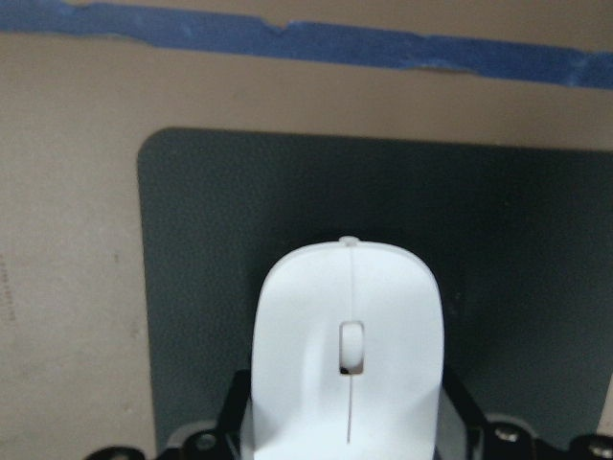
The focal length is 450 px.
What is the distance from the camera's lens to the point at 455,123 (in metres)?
0.133

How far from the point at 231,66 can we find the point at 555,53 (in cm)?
9.3

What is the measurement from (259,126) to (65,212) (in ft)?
0.210

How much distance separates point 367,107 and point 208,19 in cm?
5.0

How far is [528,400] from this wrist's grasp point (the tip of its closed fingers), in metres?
0.069

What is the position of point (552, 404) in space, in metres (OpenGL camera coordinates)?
(0.090, -0.064, -0.163)

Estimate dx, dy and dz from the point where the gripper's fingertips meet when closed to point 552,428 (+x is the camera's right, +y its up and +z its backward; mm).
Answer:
(80, -18, -7)

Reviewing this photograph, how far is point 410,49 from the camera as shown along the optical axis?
0.126 m

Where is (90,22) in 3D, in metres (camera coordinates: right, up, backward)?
(-0.059, 0.056, -0.119)

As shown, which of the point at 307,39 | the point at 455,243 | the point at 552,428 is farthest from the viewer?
the point at 552,428

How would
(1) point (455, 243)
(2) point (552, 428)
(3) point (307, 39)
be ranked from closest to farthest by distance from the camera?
(3) point (307, 39) → (1) point (455, 243) → (2) point (552, 428)

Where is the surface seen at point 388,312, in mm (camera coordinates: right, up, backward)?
(23, -24, -130)

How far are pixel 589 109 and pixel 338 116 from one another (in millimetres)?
76

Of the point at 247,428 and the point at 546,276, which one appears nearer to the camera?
the point at 247,428

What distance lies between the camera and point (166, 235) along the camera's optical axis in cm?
13.8

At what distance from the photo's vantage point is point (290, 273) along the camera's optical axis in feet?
0.420

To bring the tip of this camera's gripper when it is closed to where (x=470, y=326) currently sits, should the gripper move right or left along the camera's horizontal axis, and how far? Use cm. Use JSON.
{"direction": "right", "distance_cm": 4.4}

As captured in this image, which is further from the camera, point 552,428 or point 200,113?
point 552,428

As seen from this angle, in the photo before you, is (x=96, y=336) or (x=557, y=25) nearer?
(x=557, y=25)

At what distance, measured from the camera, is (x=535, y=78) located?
13.0 cm

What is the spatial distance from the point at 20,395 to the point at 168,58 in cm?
12.4

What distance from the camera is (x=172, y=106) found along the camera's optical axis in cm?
12.7

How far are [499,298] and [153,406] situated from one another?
0.125m

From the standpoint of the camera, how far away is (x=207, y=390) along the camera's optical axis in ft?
0.508

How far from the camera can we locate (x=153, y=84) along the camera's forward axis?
12.5 cm

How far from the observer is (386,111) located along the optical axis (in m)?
0.130
